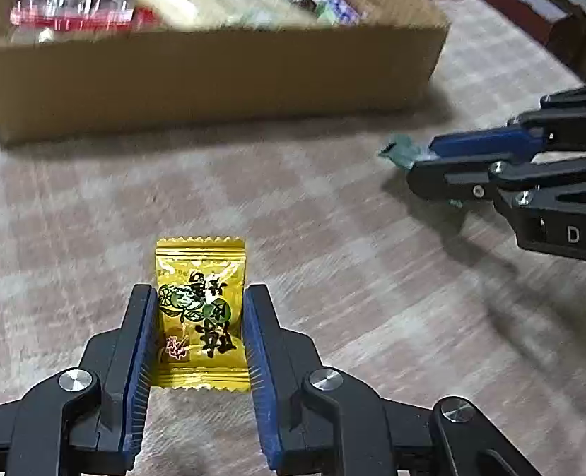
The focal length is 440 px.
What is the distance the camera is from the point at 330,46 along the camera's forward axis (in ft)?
0.638

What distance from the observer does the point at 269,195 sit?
0.202m

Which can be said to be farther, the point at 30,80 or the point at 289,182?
the point at 289,182

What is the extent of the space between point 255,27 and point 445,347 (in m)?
0.158

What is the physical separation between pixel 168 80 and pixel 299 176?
78 mm

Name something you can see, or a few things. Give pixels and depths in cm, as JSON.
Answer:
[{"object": "box", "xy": [209, 84], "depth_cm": 19.4}]

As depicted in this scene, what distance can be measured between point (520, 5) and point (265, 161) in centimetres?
74.6

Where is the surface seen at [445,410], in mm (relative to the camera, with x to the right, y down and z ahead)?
(30, 33, 76)

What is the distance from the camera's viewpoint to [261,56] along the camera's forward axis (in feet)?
0.613

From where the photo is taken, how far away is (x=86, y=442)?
2.51 inches

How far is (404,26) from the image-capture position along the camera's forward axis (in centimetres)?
19.6

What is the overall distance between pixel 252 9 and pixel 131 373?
8.53 inches

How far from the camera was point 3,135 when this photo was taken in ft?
0.585

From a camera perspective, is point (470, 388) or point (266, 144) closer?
point (470, 388)

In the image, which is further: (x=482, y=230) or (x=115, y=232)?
(x=482, y=230)

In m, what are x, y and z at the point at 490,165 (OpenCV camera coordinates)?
(0.082, -0.027, 0.165)

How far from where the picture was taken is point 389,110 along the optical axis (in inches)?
10.05

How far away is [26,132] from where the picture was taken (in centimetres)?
18.1
